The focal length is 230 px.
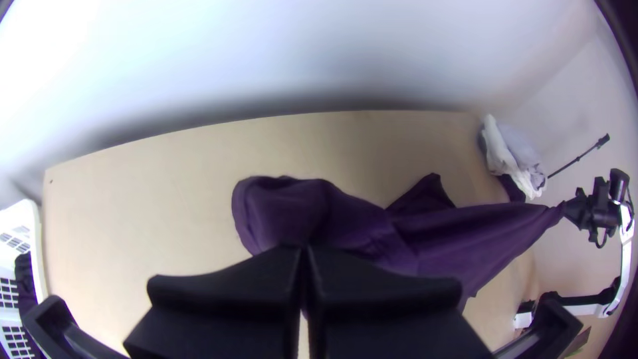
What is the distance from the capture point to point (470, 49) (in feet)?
1.429

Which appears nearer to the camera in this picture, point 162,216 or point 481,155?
point 162,216

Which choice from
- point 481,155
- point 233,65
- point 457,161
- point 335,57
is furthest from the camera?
point 481,155

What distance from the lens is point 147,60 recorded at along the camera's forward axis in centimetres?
25.8

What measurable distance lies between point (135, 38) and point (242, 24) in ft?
0.550

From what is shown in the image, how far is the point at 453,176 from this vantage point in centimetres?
43.8

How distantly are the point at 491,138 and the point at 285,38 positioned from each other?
2.033 feet

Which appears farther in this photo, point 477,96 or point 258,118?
point 477,96

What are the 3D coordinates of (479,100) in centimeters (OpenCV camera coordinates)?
(72.8, -34.5, 69.1)

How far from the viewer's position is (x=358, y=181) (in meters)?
0.348

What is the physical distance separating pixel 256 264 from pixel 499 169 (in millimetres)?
733

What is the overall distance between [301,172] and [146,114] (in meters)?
0.325

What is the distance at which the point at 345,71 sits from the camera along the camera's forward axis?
1.445ft

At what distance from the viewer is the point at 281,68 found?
387 mm

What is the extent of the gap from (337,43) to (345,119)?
0.490ft

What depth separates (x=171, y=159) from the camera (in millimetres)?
275

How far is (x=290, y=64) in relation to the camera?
0.385 m

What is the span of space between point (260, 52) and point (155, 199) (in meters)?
0.283

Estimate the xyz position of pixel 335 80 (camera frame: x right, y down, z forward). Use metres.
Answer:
(0.072, -0.225, 0.461)

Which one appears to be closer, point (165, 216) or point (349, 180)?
point (165, 216)

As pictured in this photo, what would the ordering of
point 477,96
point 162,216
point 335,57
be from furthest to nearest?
point 477,96
point 335,57
point 162,216

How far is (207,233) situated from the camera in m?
0.255

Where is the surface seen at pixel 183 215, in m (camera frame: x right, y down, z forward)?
(-0.148, 0.038, 0.253)
